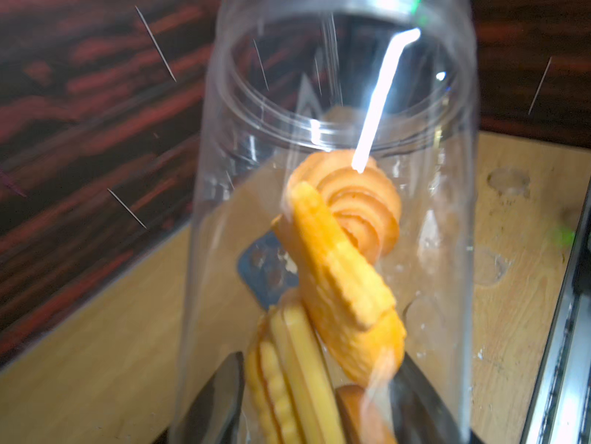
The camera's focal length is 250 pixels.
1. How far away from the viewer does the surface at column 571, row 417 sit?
It's 25.5 centimeters away.
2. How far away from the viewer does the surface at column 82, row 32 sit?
It's 42.3 centimeters away.
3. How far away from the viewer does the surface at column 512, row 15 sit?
It's 48.7 centimeters away.
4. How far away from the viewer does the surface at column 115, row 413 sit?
It's 39.6 centimeters away.
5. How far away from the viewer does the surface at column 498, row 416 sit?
It's 27.5 centimeters away.
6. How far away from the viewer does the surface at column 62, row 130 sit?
It's 44.5 centimeters away.
